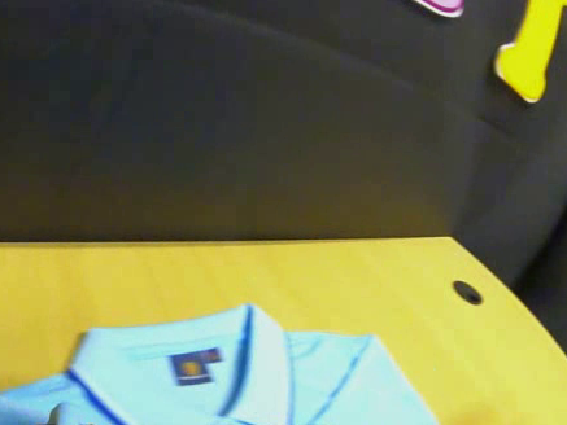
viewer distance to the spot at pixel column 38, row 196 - 10 inches
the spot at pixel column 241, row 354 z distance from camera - 12 inches
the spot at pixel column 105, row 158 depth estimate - 10 inches
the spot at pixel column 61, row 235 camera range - 12 inches
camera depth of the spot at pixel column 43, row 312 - 10 inches
